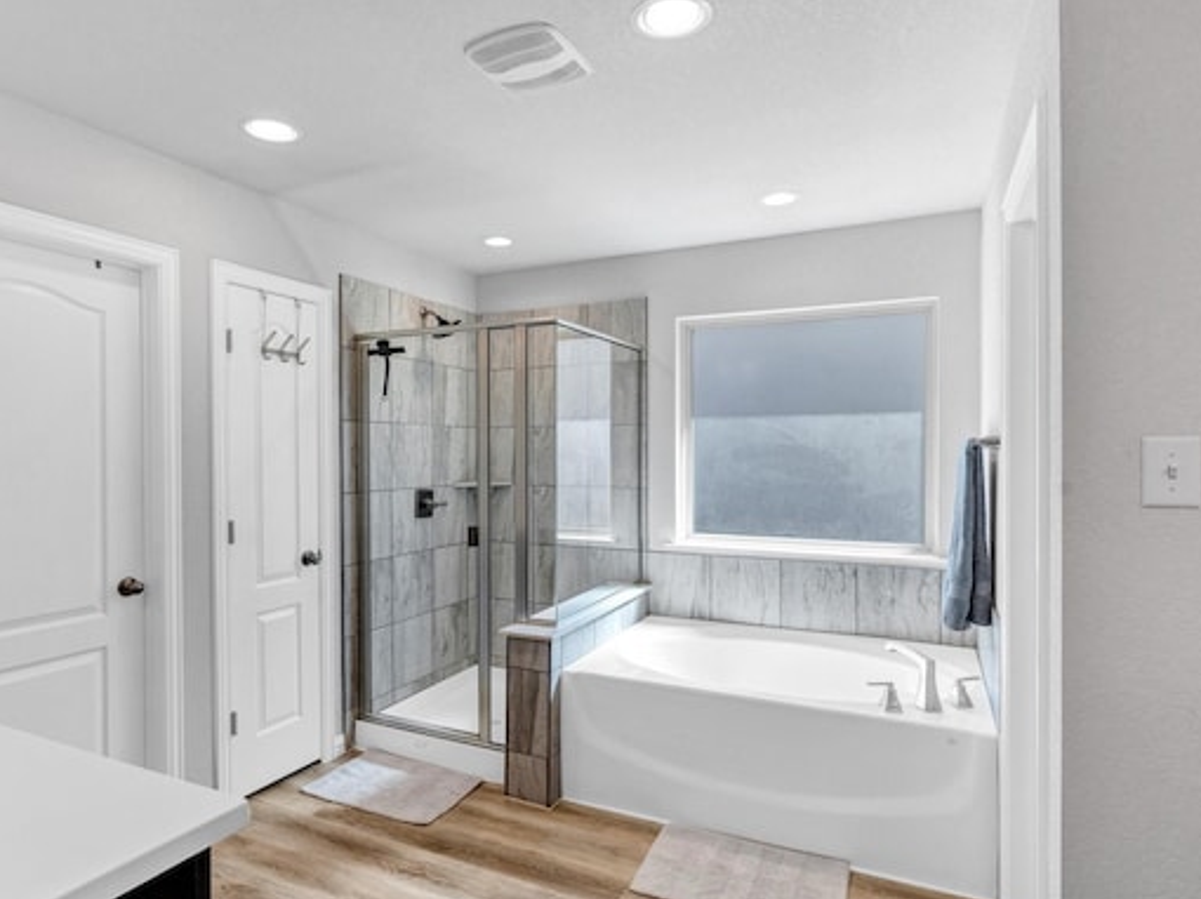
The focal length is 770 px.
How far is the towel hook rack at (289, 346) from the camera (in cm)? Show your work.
Opposite edges: (261, 342), (308, 353)
True span ≈ 18.7 cm
Span in the image = √((308 - 261)² + (353 - 342)²) = 48 px
Depth = focal length × true span / span in the image = 770 × 18.7 / 48 = 300.0 cm
